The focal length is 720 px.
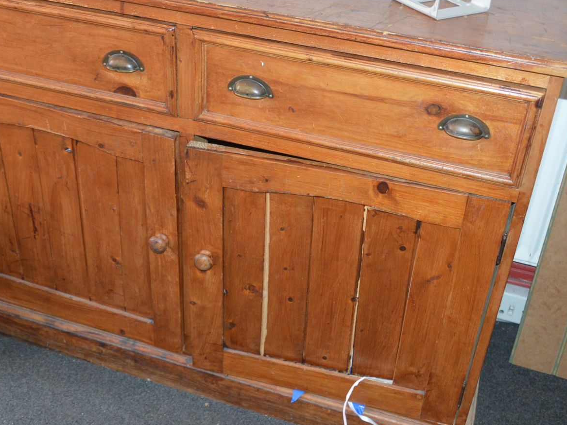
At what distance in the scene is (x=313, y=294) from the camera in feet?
4.82

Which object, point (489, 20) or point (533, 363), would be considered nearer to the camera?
point (489, 20)

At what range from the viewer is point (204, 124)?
1.34 metres

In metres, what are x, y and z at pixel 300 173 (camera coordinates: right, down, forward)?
(0.03, -0.07, 1.32)

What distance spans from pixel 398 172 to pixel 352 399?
58 cm

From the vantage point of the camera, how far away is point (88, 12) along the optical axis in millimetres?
1297

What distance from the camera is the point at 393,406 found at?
1.55m

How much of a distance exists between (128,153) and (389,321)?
616mm

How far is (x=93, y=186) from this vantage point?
151 centimetres

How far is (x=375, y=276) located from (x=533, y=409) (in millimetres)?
617

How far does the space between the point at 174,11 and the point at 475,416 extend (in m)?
1.12

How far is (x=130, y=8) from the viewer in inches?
49.7

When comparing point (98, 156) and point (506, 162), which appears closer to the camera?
point (506, 162)

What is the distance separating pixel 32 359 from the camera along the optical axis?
178 centimetres

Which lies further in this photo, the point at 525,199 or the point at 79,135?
the point at 79,135

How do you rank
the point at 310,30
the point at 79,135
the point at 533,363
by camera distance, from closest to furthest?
the point at 310,30, the point at 79,135, the point at 533,363

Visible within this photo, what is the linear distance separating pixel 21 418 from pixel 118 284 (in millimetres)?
369

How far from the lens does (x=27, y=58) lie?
1.39 metres

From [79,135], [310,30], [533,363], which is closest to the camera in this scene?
[310,30]

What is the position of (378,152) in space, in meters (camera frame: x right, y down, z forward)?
(0.16, -0.10, 1.24)

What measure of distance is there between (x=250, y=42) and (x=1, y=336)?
1083 mm

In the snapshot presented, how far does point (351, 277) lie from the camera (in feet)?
4.66

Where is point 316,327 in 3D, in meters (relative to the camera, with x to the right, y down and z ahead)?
(0.07, 0.24, 1.51)
